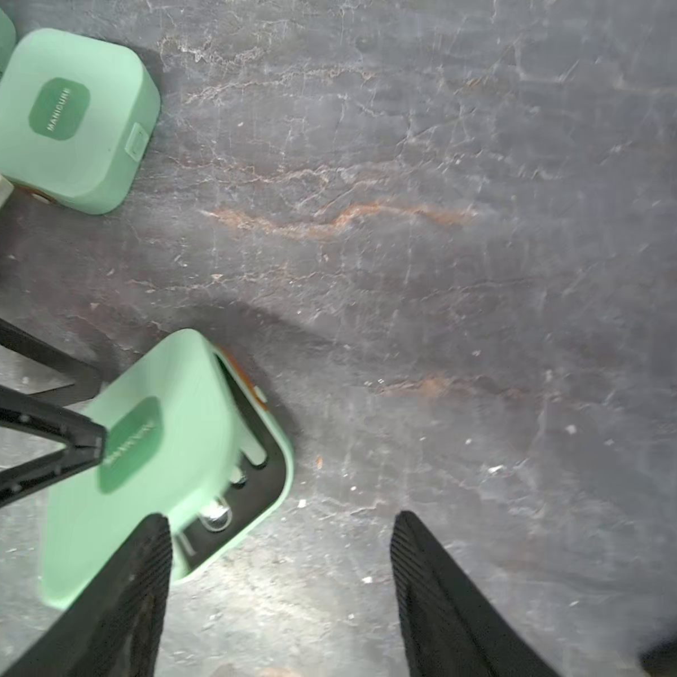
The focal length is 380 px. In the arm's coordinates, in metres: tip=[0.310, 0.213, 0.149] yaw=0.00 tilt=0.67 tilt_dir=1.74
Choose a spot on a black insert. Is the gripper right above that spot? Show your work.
Black insert: at (268, 470)
Spot straight below the gripper: (315, 466)
Gap right in the image ≈ -0.027 m
Gap up in the image ≈ -0.002 m
Image right, in the arm's axes = (cos(yaw), sin(yaw)) = (cos(0.00), sin(0.00)) = (1.000, 0.000)
Image up, in the arm's axes = (-sin(yaw), cos(yaw)) = (0.000, 1.000)
Move = gap right × image right + gap up × image up = -0.027 × (1.000, 0.000) + (-0.002) × (0.000, 1.000) = (-0.027, -0.002) m
Goal = tip + move = (0.310, 0.213) + (-0.027, -0.002) = (0.283, 0.211) m
Distance to move = √((-0.027)² + (-0.002)²) = 0.027 m
Lined up (within 0.02 m)? 0.027 ≥ 0.02, so no
